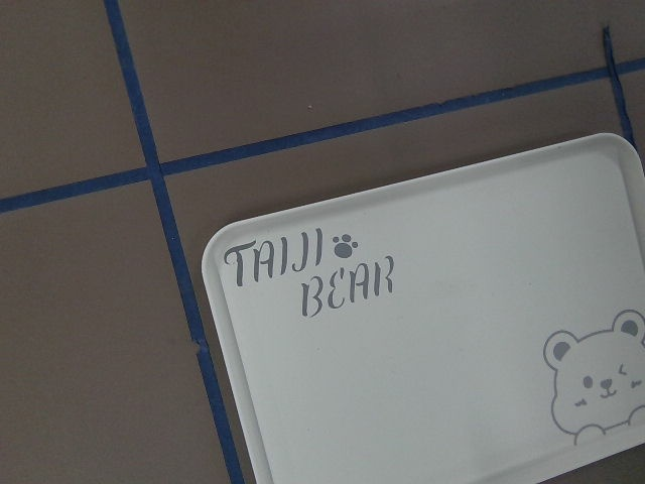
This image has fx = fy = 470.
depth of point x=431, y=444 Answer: The estimated depth of point x=431, y=444 from the camera is 37.8 cm.
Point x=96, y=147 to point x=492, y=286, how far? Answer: Measured in 3D, the distance from point x=96, y=147 to point x=492, y=286 is 32.9 cm.
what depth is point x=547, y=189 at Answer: Point x=547, y=189 appears at a camera distance of 39.9 cm.
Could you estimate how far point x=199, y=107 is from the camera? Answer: The depth of point x=199, y=107 is 35.8 cm.
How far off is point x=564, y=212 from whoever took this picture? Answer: Point x=564, y=212 appears at a camera distance of 40.1 cm.
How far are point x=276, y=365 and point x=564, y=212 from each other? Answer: The straight-line distance between point x=276, y=365 and point x=564, y=212 is 27.4 cm.
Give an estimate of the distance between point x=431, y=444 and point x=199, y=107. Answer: Point x=199, y=107 lies at a distance from point x=431, y=444 of about 32.3 cm.
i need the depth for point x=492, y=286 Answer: Point x=492, y=286 sits 39.0 cm from the camera.
